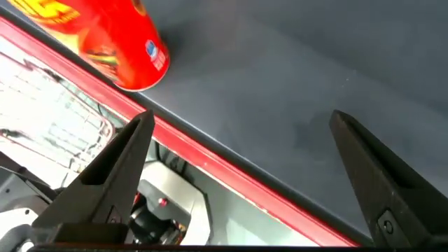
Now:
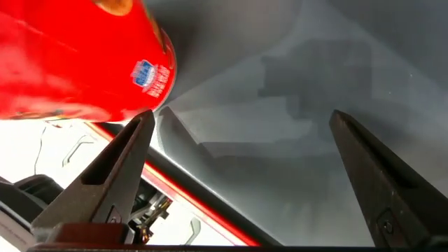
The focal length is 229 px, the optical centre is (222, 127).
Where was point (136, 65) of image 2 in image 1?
[147, 41]
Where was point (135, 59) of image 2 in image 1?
[146, 37]
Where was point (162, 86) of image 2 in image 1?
[161, 64]
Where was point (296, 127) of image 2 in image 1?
[242, 80]
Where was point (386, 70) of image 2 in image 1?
[293, 44]
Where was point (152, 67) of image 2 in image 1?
[155, 47]
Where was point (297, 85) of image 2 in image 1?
[240, 57]
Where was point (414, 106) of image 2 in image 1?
[314, 62]
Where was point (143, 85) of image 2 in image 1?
[151, 55]
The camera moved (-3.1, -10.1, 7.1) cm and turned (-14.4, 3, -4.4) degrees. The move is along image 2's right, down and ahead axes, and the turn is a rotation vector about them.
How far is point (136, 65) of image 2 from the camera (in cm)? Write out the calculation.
Same point in image 1: (147, 41)
Lens distortion: small
Corrected for the turn = (147, 41) rotated by (14.4, -3, 4.4) degrees = (132, -43)
Parallax in y = -43 - 65 = -108 px
Pixels from centre = -43 - 127 = -170 px
Depth = (focal length * move down - pixels from centre * move ahead) / parallax = (229 * (-10.1) - (-170) * 7.1) / (-108) = (-2312.9 - (-1207)) / (-108) = -1105.9 / (-108) = 10.2 cm
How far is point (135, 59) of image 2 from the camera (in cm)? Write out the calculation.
Same point in image 1: (146, 37)
Lens distortion: small
Corrected for the turn = (146, 37) rotated by (14.4, -3, 4.4) degrees = (130, -49)
Parallax in y = -49 - 59 = -108 px
Pixels from centre = -49 - 127 = -176 px
Depth = (focal length * move down - pixels from centre * move ahead) / parallax = (229 * (-10.1) - (-176) * 7.1) / (-108) = (-2312.9 - (-1249.6)) / (-108) = -1063.3 / (-108) = 9.8 cm
